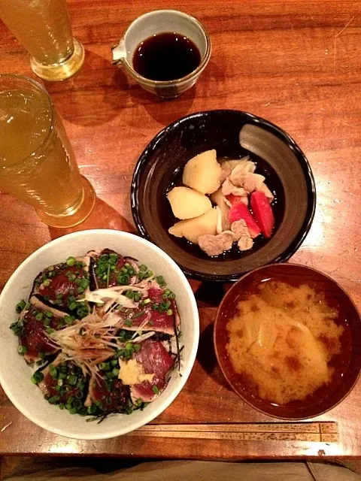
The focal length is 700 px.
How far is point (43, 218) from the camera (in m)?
0.616
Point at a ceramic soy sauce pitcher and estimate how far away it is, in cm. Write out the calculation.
Pixel: (156, 28)
Edge pixels: (112, 53), (210, 43)
Apparent size = √((210 - 112)² + (53 - 43)²) = 99 px
Real size ≈ 8.8 cm
Depth = focal length × real size / apparent size = 700 × 8.8 / 99 = 62.2 cm
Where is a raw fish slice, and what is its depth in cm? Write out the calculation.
Pixel: (152, 366)
Edge pixels: (145, 401), (158, 341)
Apparent size = √((158 - 145)² + (401 - 341)²) = 61 px
Real size ≈ 4.5 cm
Depth = focal length × real size / apparent size = 700 × 4.5 / 61 = 51.6 cm
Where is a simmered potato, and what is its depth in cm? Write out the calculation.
Pixel: (196, 226)
Edge pixels: (172, 234), (217, 217)
Apparent size = √((217 - 172)² + (234 - 217)²) = 48 px
Real size ≈ 4.1 cm
Depth = focal length × real size / apparent size = 700 × 4.1 / 48 = 59.8 cm
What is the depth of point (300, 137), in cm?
63.9
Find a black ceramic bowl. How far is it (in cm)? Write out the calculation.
Pixel: (228, 145)
Edge pixels: (133, 178), (315, 198)
Apparent size = √((315 - 133)² + (198 - 178)²) = 183 px
Real size ≈ 15.7 cm
Depth = focal length × real size / apparent size = 700 × 15.7 / 183 = 60.1 cm
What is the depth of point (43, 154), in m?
0.523
